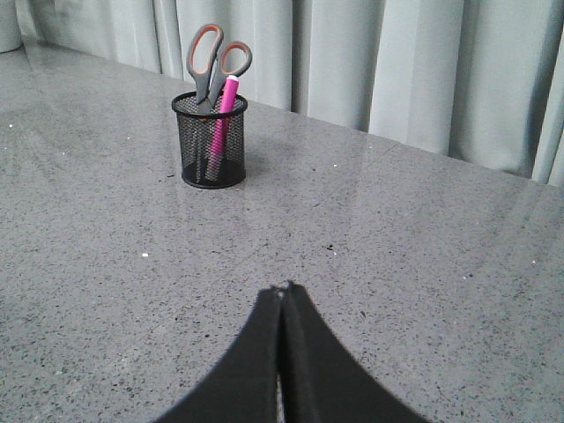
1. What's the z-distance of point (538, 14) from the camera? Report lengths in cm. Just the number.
53.3
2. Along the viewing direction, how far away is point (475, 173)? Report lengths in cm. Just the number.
59.1
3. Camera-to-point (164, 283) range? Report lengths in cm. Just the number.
38.5
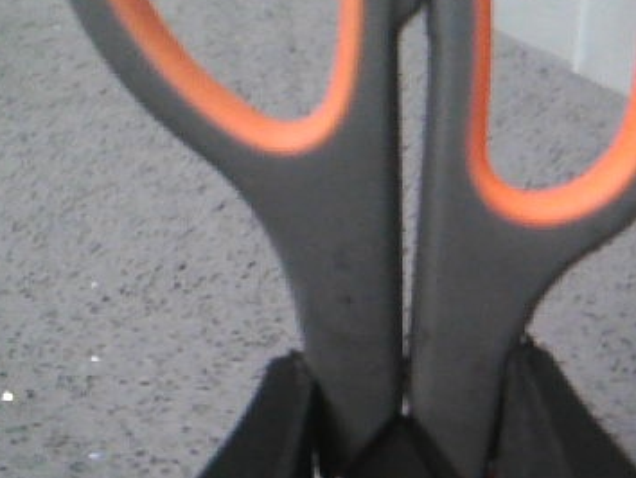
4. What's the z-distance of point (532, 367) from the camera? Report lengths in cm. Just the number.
10.5
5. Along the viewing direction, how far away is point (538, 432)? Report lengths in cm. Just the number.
9.0
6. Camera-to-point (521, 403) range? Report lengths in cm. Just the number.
9.7
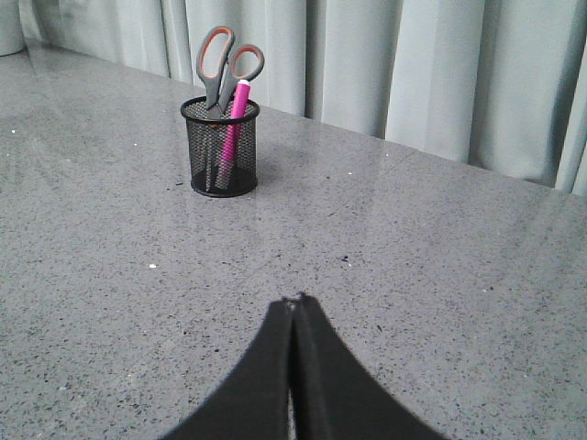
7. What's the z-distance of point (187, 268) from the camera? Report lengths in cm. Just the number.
41.8
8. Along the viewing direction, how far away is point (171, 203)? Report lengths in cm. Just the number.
51.6
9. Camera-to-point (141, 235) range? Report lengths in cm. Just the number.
46.1
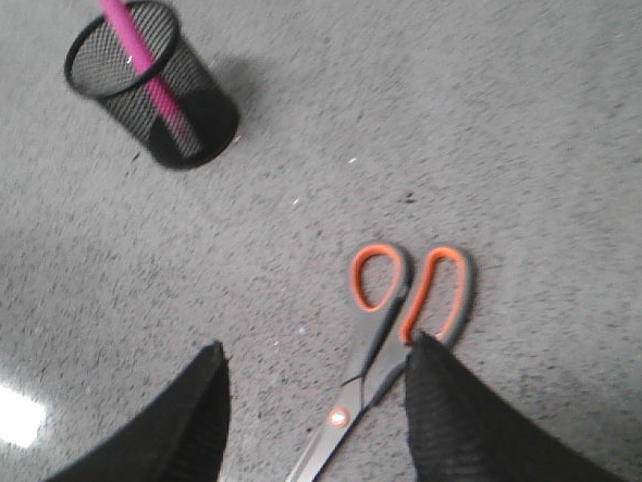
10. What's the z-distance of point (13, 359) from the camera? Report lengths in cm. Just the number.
39.6
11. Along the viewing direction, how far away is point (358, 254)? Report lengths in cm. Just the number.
33.5
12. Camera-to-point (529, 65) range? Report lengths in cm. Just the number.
36.9
